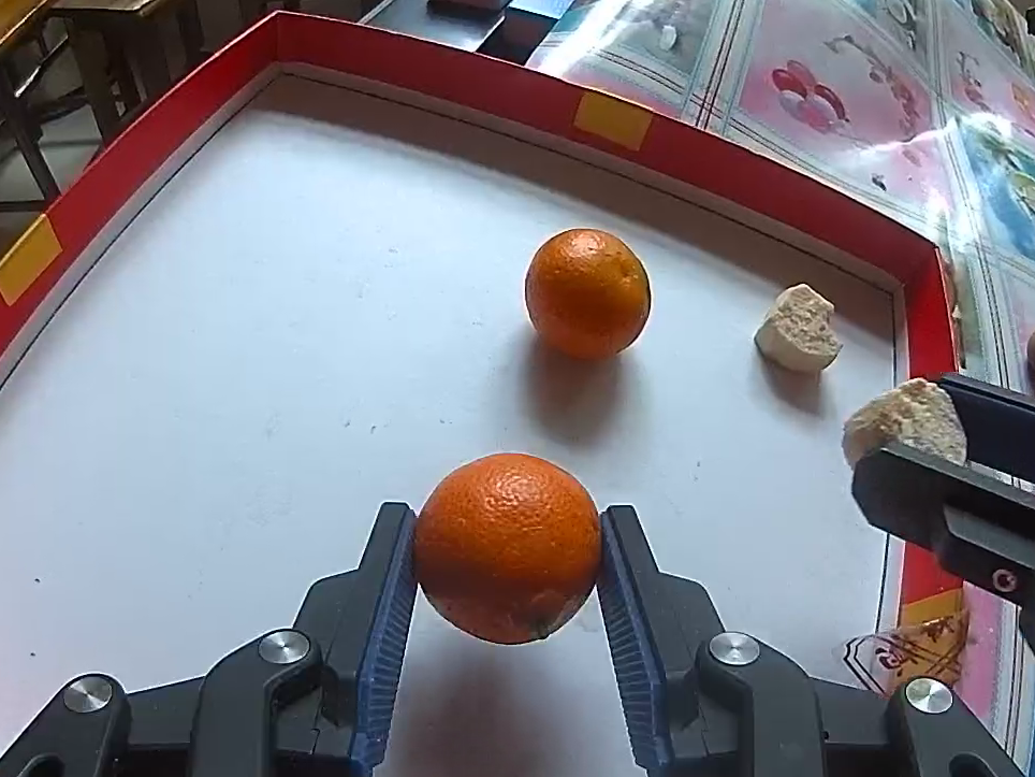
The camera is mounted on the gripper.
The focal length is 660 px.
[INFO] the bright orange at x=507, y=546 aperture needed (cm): 3
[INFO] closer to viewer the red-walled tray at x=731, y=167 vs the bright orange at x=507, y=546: bright orange
